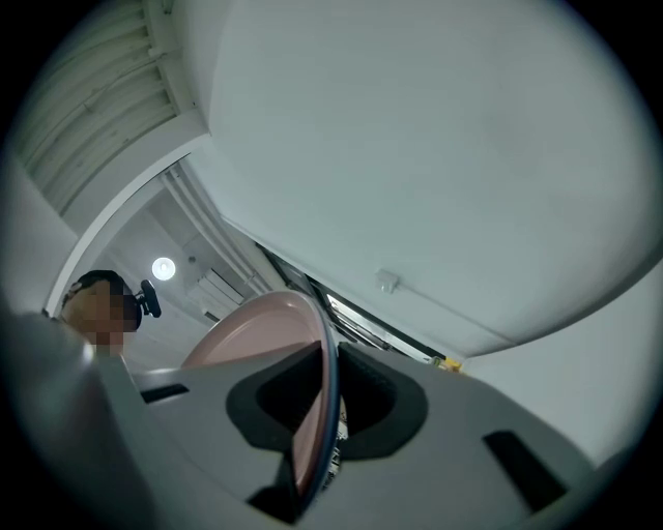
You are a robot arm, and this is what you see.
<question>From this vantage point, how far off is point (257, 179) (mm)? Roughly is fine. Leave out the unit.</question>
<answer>747</answer>
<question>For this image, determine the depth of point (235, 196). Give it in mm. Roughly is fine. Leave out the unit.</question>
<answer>1201</answer>
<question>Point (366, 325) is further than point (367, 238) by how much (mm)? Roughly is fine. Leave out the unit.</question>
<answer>1867</answer>
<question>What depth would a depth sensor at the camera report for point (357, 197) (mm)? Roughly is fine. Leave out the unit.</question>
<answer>438</answer>
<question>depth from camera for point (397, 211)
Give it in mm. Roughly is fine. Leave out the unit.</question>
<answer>386</answer>
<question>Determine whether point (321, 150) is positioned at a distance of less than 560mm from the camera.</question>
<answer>yes</answer>
